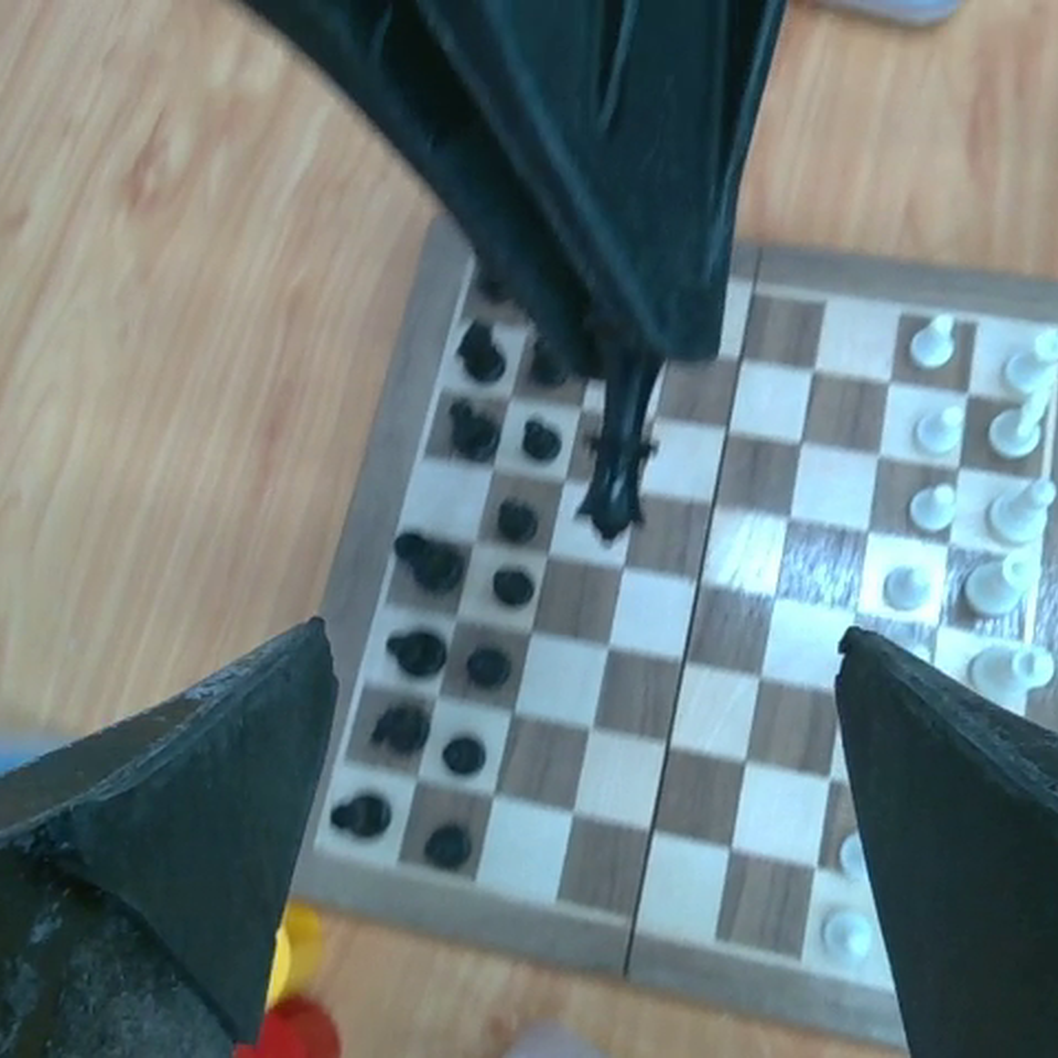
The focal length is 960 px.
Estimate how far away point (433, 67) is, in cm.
15.2
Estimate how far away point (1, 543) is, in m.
0.427
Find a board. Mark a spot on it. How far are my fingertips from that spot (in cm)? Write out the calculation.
Where the fingertips would meet: pixel (585, 650), depth ≈ 14.9 cm
Board: pixel (651, 814), depth ≈ 33.9 cm
Ahead = object depth - fingertip depth = 33.9 - 14.9 = 19.0 cm
Right of the fingertips ≈ 2.2 cm
Down from the fingertips ≈ 8.1 cm
Straight-line distance = sqrt(ahead^2 + right^2 + down^2) = sqrt(19.0^2 + 2.2^2 + 8.1^2) = 20.8 cm
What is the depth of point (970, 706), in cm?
11.1
